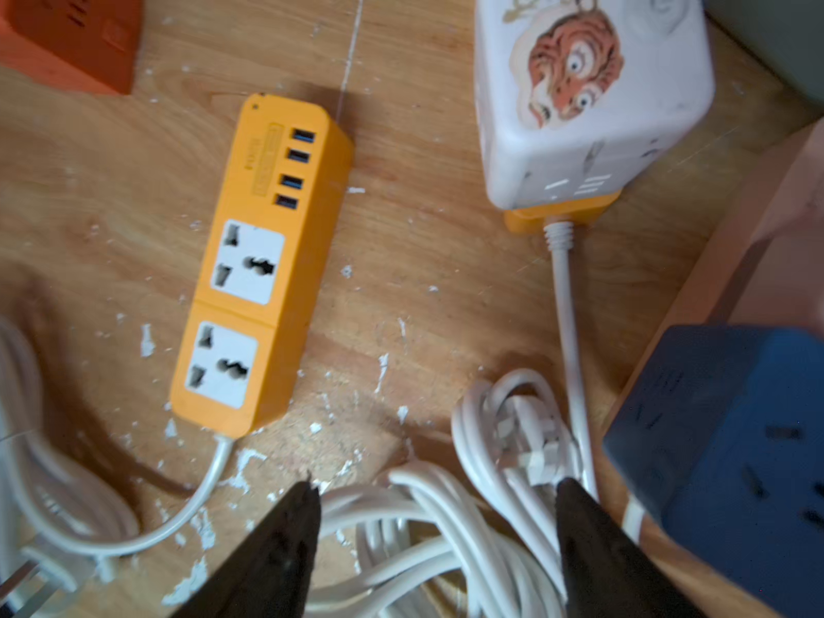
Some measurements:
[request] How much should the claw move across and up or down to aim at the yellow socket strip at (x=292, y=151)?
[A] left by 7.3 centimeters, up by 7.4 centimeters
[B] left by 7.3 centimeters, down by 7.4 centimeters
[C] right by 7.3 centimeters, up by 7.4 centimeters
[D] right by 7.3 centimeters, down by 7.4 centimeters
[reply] [A] left by 7.3 centimeters, up by 7.4 centimeters
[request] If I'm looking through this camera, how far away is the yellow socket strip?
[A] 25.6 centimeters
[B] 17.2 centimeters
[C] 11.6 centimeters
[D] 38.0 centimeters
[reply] [B] 17.2 centimeters
